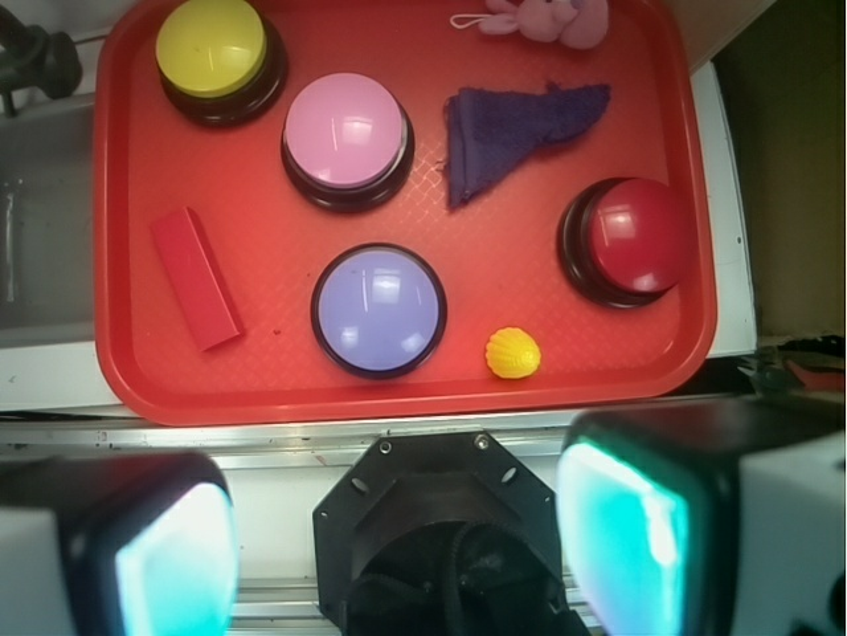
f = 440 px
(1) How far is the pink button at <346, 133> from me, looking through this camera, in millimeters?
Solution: 268 millimeters
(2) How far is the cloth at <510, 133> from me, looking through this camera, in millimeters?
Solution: 281 millimeters
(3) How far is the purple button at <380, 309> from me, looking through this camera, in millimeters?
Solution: 261 millimeters
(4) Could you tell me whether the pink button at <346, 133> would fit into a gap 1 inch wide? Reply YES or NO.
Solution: NO
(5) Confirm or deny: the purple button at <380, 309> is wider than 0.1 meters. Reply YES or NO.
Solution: NO
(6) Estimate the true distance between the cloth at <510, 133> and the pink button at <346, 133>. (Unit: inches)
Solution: 4.2 inches
